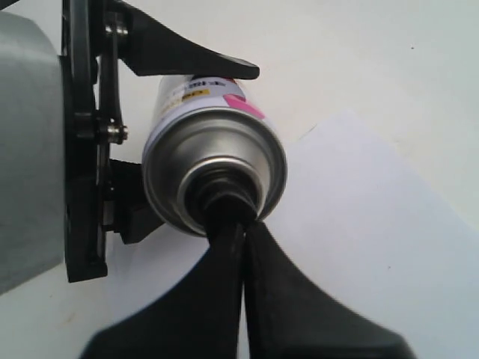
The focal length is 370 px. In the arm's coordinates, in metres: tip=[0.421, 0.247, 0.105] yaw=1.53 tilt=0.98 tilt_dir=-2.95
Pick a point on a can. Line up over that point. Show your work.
Can: pixel (208, 129)
Spot straight below the gripper: (300, 329)
Error right in the picture ≈ -0.008 m
Error up in the picture ≈ 0.047 m
Picture right, in the arm's axes = (cos(yaw), sin(yaw)) = (cos(1.53), sin(1.53)) = (0.041, 0.999)
Picture up, in the arm's axes = (-sin(yaw), cos(yaw)) = (-0.999, 0.041)
Move = error right × picture right + error up × picture up = -0.008 × (0.041, 0.999) + 0.047 × (-0.999, 0.041) = (-0.047, -0.006) m
Target = tip + move = (0.421, 0.247) + (-0.047, -0.006) = (0.374, 0.241) m
Length of the move = √((-0.047)² + (-0.006)²) = 0.047 m
Lined up before the move (within 0.02 m)? 0.047 ≥ 0.02, so no
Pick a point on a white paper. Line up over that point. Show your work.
White paper: pixel (361, 224)
Spot straight below the gripper: (300, 329)
Error right in the picture ≈ 0.044 m
Error up in the picture ≈ 0.060 m
Picture right, in the arm's axes = (cos(yaw), sin(yaw)) = (cos(1.53), sin(1.53)) = (0.041, 0.999)
Picture up, in the arm's axes = (-sin(yaw), cos(yaw)) = (-0.999, 0.041)
Move = error right × picture right + error up × picture up = 0.044 × (0.041, 0.999) + 0.060 × (-0.999, 0.041) = (-0.058, 0.046) m
Target = tip + move = (0.421, 0.247) + (-0.058, 0.046) = (0.363, 0.293) m
Length of the move = √((-0.058)² + 0.046²) = 0.074 m
Lined up before the move (within 0.02 m)? 0.074 ≥ 0.02, so no
